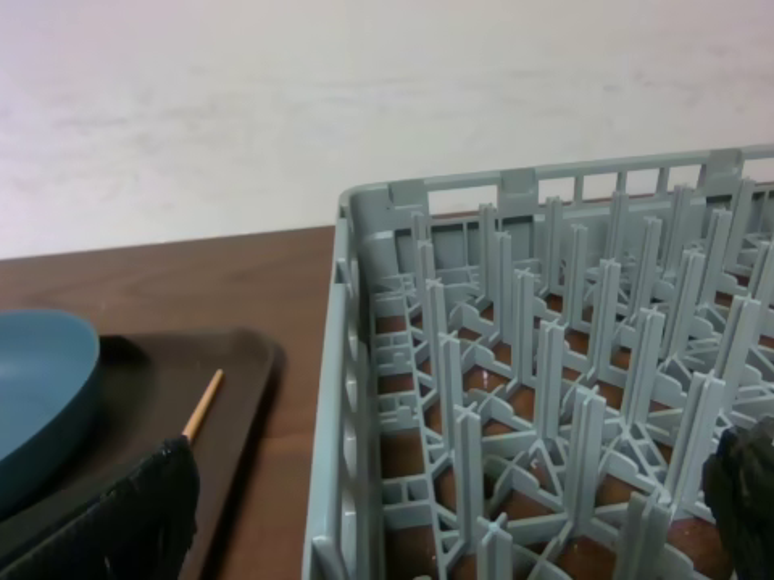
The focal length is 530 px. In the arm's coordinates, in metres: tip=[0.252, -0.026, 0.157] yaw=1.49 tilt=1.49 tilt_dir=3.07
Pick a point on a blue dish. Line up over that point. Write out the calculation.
Blue dish: pixel (26, 348)
Spot straight below the gripper: below the image
Gap right in the image ≈ -0.319 m
Gap up in the image ≈ 0.241 m
Image right, in the arm's axes = (cos(yaw), sin(yaw)) = (cos(1.49), sin(1.49)) = (0.081, 0.997)
Image up, in the arm's axes = (-sin(yaw), cos(yaw)) = (-0.997, 0.081)
Move = gap right × image right + gap up × image up = -0.319 × (0.081, 0.997) + 0.241 × (-0.997, 0.081) = (-0.266, -0.299) m
Goal = tip + move = (0.252, -0.026) + (-0.266, -0.299) = (-0.014, -0.325) m
Distance to move = √((-0.266)² + (-0.299)²) = 0.400 m
Lined up to begin with (within 0.02 m)? 0.400 ≥ 0.02, so no
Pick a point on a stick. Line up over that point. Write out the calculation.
Stick: pixel (216, 377)
Spot straight below the gripper: below the image
Gap right in the image ≈ -0.177 m
Gap up in the image ≈ 0.227 m
Image right, in the arm's axes = (cos(yaw), sin(yaw)) = (cos(1.49), sin(1.49)) = (0.081, 0.997)
Image up, in the arm's axes = (-sin(yaw), cos(yaw)) = (-0.997, 0.081)
Move = gap right × image right + gap up × image up = -0.177 × (0.081, 0.997) + 0.227 × (-0.997, 0.081) = (-0.241, -0.158) m
Goal = tip + move = (0.252, -0.026) + (-0.241, -0.158) = (0.011, -0.184) m
Distance to move = √((-0.241)² + (-0.158)²) = 0.288 m
Lined up to begin with (within 0.02 m)? 0.288 ≥ 0.02, so no
